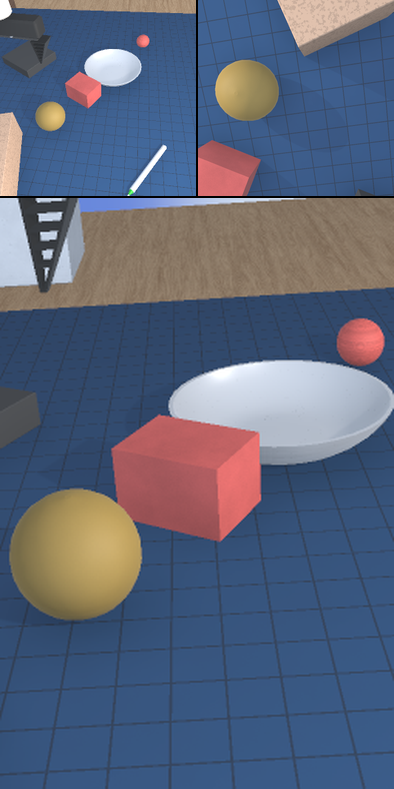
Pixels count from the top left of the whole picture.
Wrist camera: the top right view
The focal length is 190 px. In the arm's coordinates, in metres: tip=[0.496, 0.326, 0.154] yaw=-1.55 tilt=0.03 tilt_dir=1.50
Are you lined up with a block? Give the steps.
Block: pixel (218, 177)
Going straight down, the gripper lands at: (307, 114)
Gap right in the image ≈ -0.098 m
Gap up in the image ≈ -0.064 m
Image right, in the arm's axes = (cos(yaw), sin(yaw)) = (cos(-1.55), sin(-1.55)) = (0.021, -1.000)
Image up, in the arm's axes = (-sin(yaw), cos(yaw)) = (1.000, 0.021)
Move = gap right × image right + gap up × image up = -0.098 × (0.021, -1.000) + (-0.064) × (1.000, 0.021) = (-0.066, 0.097) m
Target = tip + move = (0.496, 0.326) + (-0.066, 0.097) = (0.430, 0.423) m
Length of the move = √((-0.066)² + 0.097²) = 0.117 m
Lined up (within 0.02 m)? 0.117 ≥ 0.02, so no
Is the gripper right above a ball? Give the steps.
Ball: pixel (247, 90)
Going straight down, the gripper lands at: (307, 114)
Gap right in the image ≈ -0.053 m
Gap up in the image ≈ 0.035 m
Image right, in the arm's axes = (cos(yaw), sin(yaw)) = (cos(-1.55), sin(-1.55)) = (0.021, -1.000)
Image up, in the arm's axes = (-sin(yaw), cos(yaw)) = (1.000, 0.021)
Move = gap right × image right + gap up × image up = -0.053 × (0.021, -1.000) + 0.035 × (1.000, 0.021) = (0.034, 0.054) m
Target = tip + move = (0.496, 0.326) + (0.034, 0.054) = (0.530, 0.380) m
Length of the move = √(0.034² + 0.054²) = 0.064 m
Lined up (within 0.02 m)? 0.064 ≥ 0.02, so no
